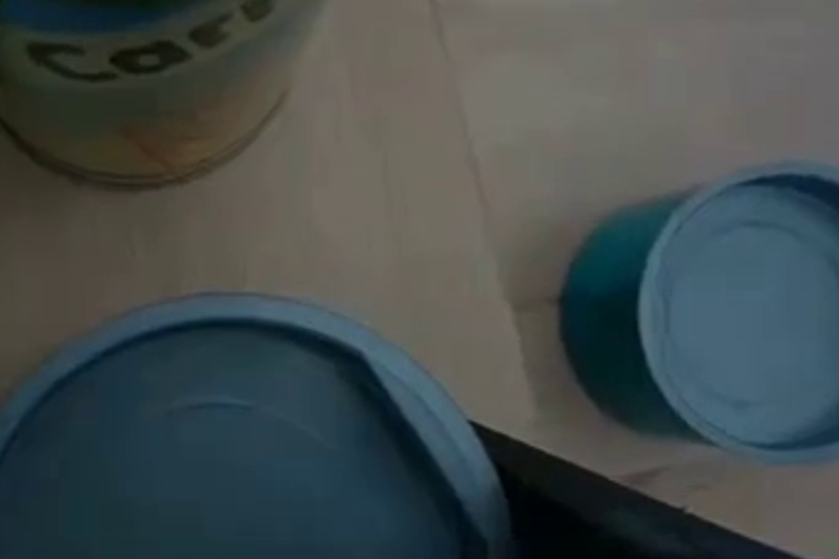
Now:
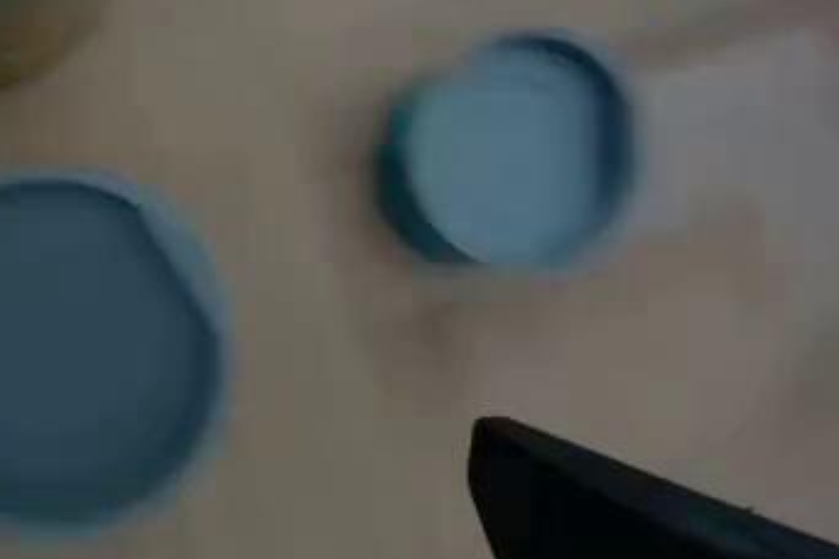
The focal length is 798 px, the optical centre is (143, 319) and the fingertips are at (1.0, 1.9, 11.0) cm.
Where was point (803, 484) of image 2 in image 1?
out of view
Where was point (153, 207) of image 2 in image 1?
[388, 364]
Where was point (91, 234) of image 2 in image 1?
[302, 394]
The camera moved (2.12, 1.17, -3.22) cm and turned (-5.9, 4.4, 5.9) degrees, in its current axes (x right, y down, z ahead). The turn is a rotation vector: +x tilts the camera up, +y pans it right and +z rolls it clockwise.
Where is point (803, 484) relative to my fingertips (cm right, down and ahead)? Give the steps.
In image 1: out of view, so can't triangulate
Depth by eye ≈ 26.0 cm
Right of the camera ≈ 21.9 cm
Down from the camera ≈ 5.5 cm
Offset = (right, down, depth) − fingertips = (21.9, 5.5, 26.0) − (1.0, 1.9, 11.0) = (20.9, 3.6, 15.0) cm
Is that point where the fingertips would close? no
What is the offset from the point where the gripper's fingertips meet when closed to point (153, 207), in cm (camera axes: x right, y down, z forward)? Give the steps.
In image 1: (388, 364)
Lens distortion: small
Corrected for the turn = (388, 364) rotated by (5.9, -4.4, -5.9) degrees = (322, 260)
Parallax in x = 322 − 153 = 169 px
Pixels from centre = 322 − 143 = 179 px
Depth = (focal length × move right − pixels from centre × move ahead) ÷ parallax = (798 × 2.12 − 179 × (-3.22)) ÷ 169 = (1691.76 − (-576.38)) ÷ 169 = 2268.14 ÷ 169 = 13.4 cm
Right of the camera = (x − centre x) × depth ÷ focal length = (153 − 143) × 13.4 ÷ 798 = 0.2 cm
Down from the camera = (y − centre y) × depth ÷ focal length = (207 − 319) × 13.4 ÷ 798 = -1.9 cm
Offset = (right, down, depth) − fingertips = (0.2, -1.9, 13.4) − (1.0, 1.9, 11.0) = (-0.8, -3.8, 2.4) cm
Is that point where the fingertips would close? no
